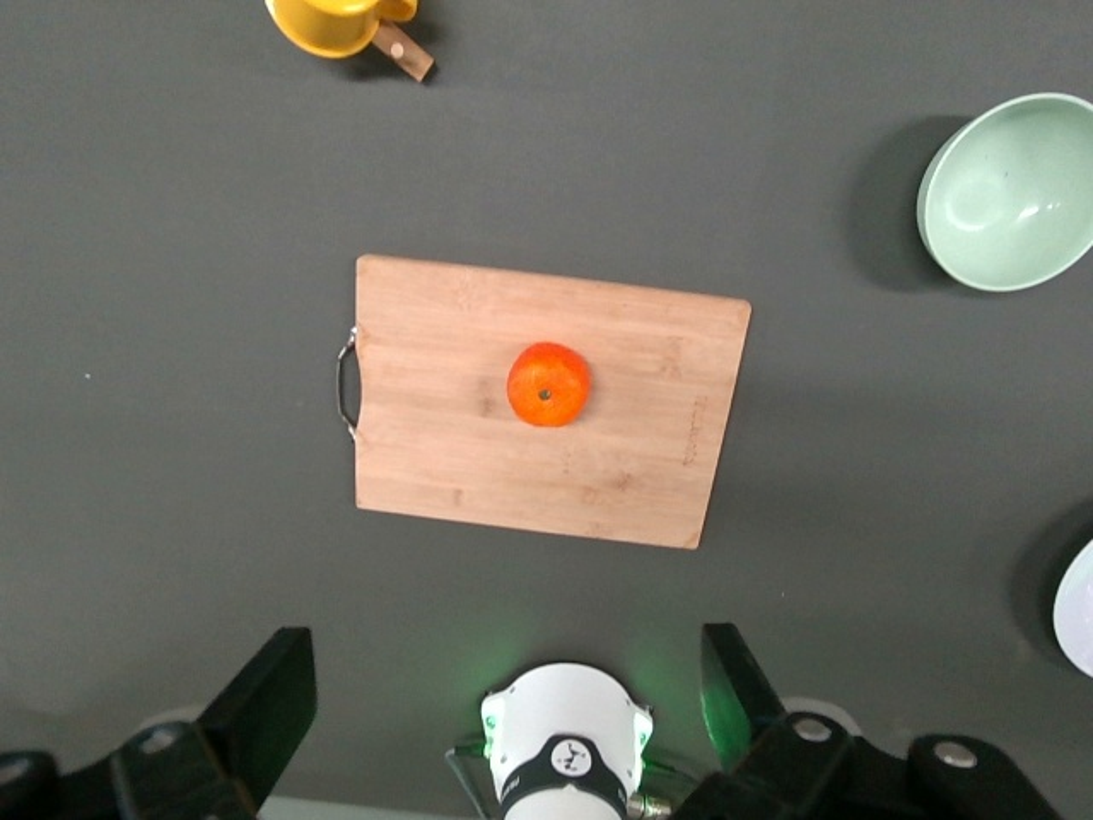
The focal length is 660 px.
Input: Determine whether the orange is narrower than 0.083 meters.
Output: Yes
Input: Could you tell me whether the wooden cutting board would fit into a gap 0.5 meters wide?
Output: Yes
Input: What is the depth value of the wooden cutting board (meters)? No need to be exact. Number only.
Output: 0.61
Input: So how far away from us is the orange in this picture (meters)? No need to be exact. Number only.
Output: 0.52
